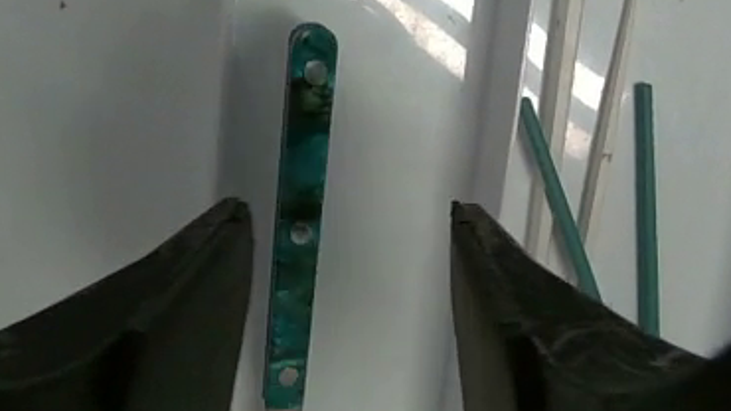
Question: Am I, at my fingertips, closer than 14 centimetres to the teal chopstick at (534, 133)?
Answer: Yes.

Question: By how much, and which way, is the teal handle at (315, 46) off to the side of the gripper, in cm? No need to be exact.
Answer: left by 1

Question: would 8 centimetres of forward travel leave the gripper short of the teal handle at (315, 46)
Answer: No.

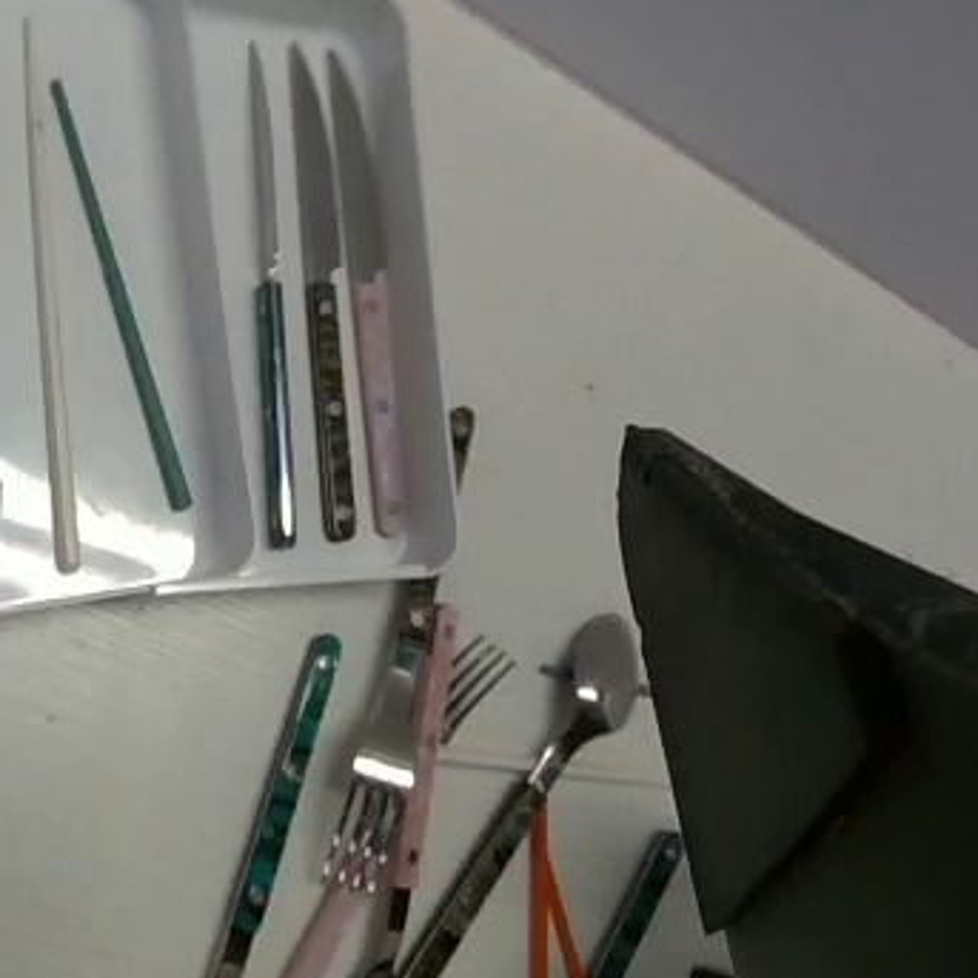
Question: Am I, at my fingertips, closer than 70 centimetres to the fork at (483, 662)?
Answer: Yes.

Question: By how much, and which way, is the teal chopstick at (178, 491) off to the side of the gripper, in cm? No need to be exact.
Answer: left by 6

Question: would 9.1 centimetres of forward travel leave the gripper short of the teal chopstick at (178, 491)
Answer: Yes.

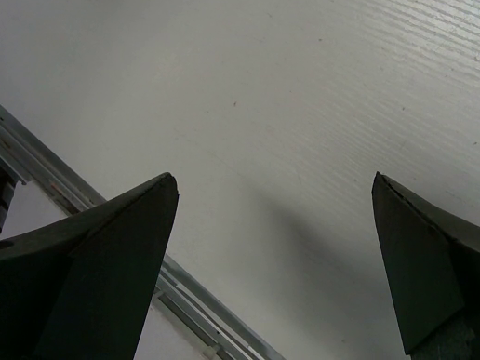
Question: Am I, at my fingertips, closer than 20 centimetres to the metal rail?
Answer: No.

